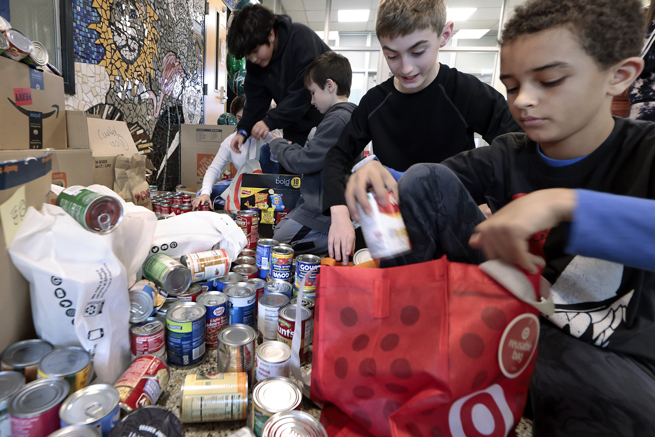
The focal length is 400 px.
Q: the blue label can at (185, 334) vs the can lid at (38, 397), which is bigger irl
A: the blue label can
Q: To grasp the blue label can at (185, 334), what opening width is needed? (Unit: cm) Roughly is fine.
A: roughly 7 centimeters
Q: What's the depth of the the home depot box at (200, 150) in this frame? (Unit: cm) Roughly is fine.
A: roughly 214 centimeters
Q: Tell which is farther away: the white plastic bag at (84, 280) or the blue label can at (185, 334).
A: the blue label can
